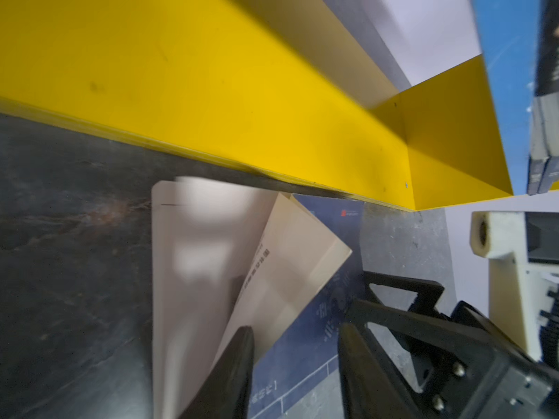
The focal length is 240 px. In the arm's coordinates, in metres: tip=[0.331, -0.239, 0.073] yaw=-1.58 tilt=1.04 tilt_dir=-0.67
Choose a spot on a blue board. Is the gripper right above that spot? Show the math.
Blue board: pixel (300, 360)
Spot straight below the gripper: (279, 339)
Gap right in the picture ≈ 0.062 m
Gap up in the picture ≈ -0.027 m
Picture right, in the arm's axes = (cos(yaw), sin(yaw)) = (cos(-1.58), sin(-1.58)) = (-0.009, -1.000)
Picture up, in the arm's axes = (-sin(yaw), cos(yaw)) = (1.000, -0.009)
Move = gap right × picture right + gap up × picture up = 0.062 × (-0.009, -1.000) + (-0.027) × (1.000, -0.009) = (-0.028, -0.062) m
Target = tip + move = (0.331, -0.239) + (-0.028, -0.062) = (0.303, -0.301) m
Length of the move = √((-0.028)² + (-0.062)²) = 0.068 m
Lined up (within 0.02 m)? 0.068 ≥ 0.02, so no
